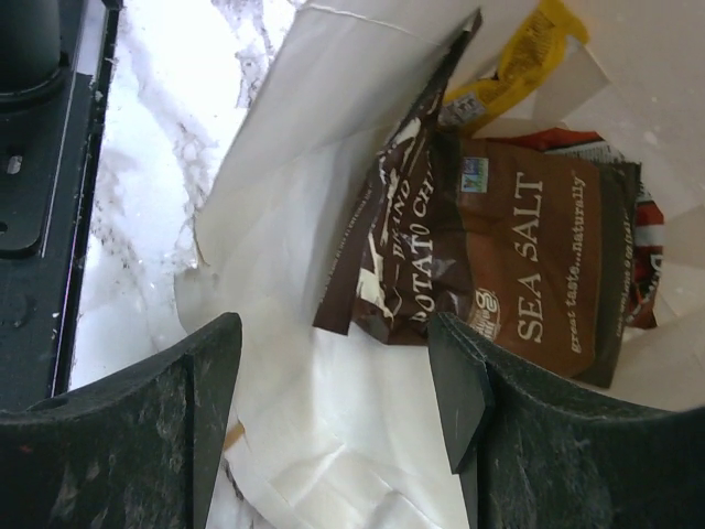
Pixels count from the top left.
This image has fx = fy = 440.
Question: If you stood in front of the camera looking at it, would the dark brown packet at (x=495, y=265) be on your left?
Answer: yes

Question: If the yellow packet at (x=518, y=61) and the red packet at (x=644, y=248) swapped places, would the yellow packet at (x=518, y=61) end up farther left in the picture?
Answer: no

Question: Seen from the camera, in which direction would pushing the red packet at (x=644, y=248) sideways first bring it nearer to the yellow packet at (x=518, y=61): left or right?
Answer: left

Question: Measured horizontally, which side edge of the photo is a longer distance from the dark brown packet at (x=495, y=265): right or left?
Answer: left

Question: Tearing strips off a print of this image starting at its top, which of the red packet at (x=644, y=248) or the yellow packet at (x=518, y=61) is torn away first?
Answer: the yellow packet

